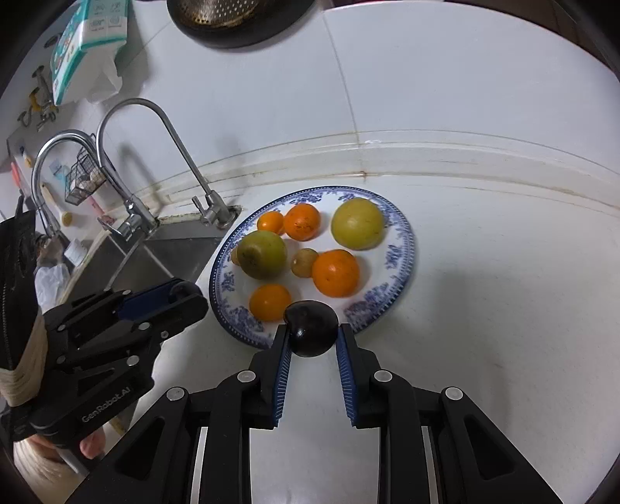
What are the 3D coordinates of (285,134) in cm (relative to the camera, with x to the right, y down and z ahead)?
(-4.2, -19.7, 31.7)

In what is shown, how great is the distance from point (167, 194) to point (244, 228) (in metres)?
0.350

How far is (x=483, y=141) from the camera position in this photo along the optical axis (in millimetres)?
223

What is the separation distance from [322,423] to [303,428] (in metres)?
0.014

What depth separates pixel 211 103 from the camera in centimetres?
29.0

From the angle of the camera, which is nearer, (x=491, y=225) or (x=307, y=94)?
(x=491, y=225)

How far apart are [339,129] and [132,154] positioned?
50.3 cm

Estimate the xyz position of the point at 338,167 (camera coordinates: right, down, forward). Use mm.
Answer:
(36, -144, 327)

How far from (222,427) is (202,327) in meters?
0.196

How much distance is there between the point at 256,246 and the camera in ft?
0.698

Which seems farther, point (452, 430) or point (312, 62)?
point (312, 62)

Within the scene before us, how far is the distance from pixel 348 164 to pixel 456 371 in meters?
0.289

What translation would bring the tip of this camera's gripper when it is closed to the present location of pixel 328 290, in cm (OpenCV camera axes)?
(1.0, -1.8, 5.9)

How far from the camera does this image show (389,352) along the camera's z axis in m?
0.162

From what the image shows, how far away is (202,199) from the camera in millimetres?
440

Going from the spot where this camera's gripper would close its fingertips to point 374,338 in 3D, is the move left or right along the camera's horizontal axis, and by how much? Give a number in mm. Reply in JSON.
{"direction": "right", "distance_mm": 45}

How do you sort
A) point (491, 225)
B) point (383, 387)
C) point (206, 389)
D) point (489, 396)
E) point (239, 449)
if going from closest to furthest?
point (239, 449)
point (383, 387)
point (489, 396)
point (206, 389)
point (491, 225)

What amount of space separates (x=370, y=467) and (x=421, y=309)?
126 mm

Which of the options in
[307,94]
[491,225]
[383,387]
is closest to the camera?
[383,387]

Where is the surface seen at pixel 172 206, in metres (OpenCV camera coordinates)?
(-0.340, -0.147, 0.492)

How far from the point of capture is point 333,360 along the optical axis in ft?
0.559

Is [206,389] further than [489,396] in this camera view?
Yes

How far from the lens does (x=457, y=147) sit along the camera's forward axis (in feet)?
0.791

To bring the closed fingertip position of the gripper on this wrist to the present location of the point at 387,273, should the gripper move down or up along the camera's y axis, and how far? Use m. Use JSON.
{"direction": "up", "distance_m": 0.031}

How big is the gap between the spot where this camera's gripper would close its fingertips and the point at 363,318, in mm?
57

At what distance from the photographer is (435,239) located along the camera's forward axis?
0.216 metres

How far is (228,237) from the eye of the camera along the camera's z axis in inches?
11.38
